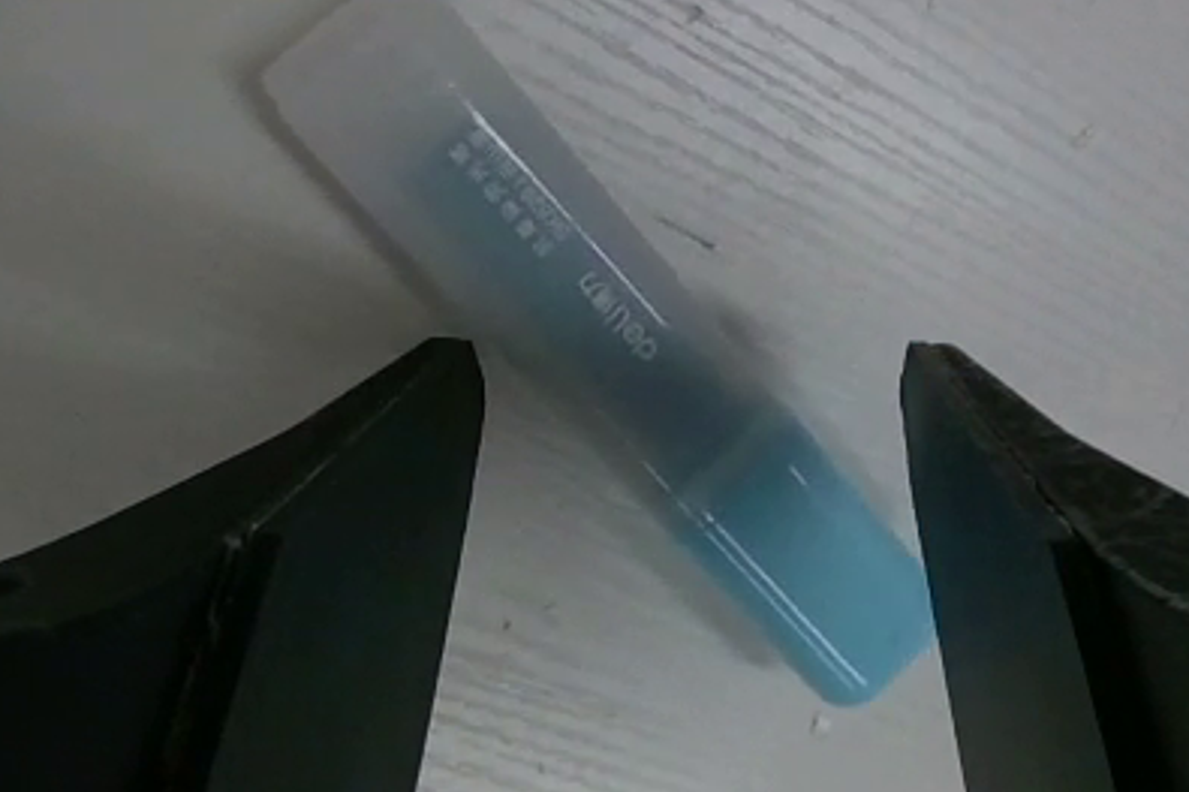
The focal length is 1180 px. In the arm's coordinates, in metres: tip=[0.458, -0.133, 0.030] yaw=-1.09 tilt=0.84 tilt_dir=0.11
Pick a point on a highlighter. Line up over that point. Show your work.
Highlighter: pixel (579, 293)
Where the gripper would land: (671, 355)
Gap right in the image ≈ -0.011 m
Gap up in the image ≈ 0.008 m
Image right, in the arm's axes = (cos(yaw), sin(yaw)) = (cos(-1.09), sin(-1.09)) = (0.462, -0.887)
Image up, in the arm's axes = (-sin(yaw), cos(yaw)) = (0.887, 0.462)
Move = gap right × image right + gap up × image up = -0.011 × (0.462, -0.887) + 0.008 × (0.887, 0.462) = (0.002, 0.013) m
New position = tip + move = (0.458, -0.133) + (0.002, 0.013) = (0.460, -0.120) m
Length of the move = √(0.002² + 0.013²) = 0.013 m
Lined up already (within 0.02 m)? 0.013 < 0.02, so yes
